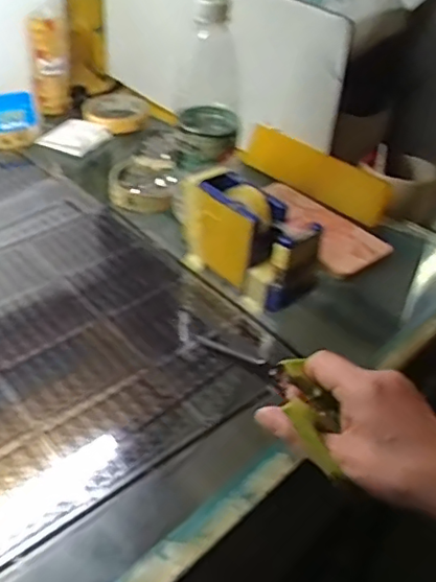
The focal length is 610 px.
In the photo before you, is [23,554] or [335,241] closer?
[23,554]

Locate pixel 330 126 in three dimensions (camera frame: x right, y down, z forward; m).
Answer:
(0.129, -0.189, 0.710)

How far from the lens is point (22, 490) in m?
0.665

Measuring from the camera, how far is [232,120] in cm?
62.2

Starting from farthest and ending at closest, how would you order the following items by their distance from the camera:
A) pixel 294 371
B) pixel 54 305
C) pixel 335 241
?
pixel 335 241 > pixel 54 305 > pixel 294 371

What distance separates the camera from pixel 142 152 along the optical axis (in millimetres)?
775

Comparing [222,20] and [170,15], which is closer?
[222,20]

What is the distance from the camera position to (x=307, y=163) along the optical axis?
0.728 metres

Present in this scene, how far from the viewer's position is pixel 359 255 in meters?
0.610

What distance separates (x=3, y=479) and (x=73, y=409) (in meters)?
0.072

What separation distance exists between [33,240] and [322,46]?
358 millimetres

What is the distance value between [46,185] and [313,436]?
18.42 inches

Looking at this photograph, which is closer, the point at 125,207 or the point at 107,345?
the point at 107,345

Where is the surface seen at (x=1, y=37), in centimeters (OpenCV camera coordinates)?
(-34.2, -40.3, 93.4)

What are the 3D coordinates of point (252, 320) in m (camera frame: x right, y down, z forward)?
(0.030, 0.025, 0.548)

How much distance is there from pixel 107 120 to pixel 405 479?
2.046 feet

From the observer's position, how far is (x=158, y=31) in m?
0.837

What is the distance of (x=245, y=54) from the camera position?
2.386 feet

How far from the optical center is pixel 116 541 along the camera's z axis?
15.24 inches

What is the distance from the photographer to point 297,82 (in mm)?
697

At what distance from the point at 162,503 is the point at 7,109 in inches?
21.56

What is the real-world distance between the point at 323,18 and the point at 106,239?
0.312 metres

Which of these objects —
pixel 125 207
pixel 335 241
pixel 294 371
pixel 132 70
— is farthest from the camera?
pixel 132 70
